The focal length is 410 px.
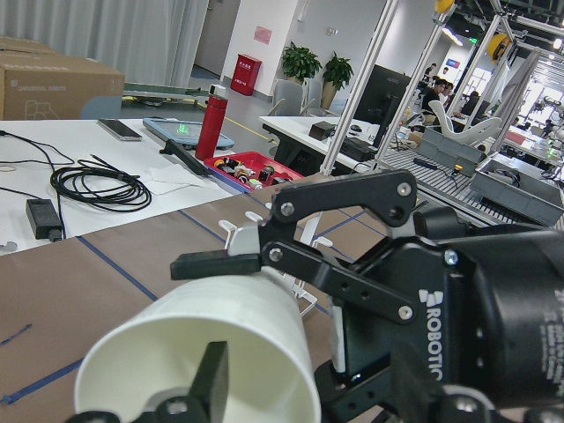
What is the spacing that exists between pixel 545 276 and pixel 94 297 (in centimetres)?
59.4

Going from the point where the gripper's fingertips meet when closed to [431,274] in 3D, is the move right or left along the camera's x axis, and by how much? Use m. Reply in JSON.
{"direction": "right", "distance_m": 0.049}

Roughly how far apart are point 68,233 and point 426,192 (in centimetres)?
144.7

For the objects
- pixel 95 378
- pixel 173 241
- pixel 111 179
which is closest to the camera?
pixel 95 378

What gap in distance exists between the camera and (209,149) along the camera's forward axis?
1387 mm

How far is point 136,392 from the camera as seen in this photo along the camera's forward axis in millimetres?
173

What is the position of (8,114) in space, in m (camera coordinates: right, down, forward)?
(-1.683, -0.605, 2.485)

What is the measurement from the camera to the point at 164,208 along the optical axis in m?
1.047

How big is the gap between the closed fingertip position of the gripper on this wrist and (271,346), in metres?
0.031

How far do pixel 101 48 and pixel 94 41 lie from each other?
0.084 m

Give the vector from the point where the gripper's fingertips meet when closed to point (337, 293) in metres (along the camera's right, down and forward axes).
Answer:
(0.009, -0.025, 0.006)

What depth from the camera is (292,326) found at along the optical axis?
0.153 metres

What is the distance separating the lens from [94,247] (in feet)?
2.302

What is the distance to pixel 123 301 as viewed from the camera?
0.613m

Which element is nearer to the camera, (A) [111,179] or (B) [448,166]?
(A) [111,179]

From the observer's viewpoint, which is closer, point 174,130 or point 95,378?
point 95,378

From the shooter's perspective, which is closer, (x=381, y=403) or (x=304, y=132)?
(x=381, y=403)

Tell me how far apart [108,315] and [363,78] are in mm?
1060

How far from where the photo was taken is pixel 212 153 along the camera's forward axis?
1.403 metres

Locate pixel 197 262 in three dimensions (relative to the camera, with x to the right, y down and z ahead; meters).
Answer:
(-0.036, 0.020, 0.168)

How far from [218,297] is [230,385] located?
2.47 inches

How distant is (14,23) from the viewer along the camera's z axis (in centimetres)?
305.5

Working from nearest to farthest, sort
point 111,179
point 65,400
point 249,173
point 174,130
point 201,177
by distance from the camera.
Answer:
1. point 65,400
2. point 111,179
3. point 201,177
4. point 249,173
5. point 174,130

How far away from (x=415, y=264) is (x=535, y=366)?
0.181 feet

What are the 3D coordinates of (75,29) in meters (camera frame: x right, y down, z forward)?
(-1.760, -1.550, 3.434)

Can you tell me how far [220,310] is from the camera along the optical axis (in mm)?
134

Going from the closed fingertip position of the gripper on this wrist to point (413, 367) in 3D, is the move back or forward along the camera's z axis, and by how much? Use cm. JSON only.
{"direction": "back", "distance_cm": 2.9}
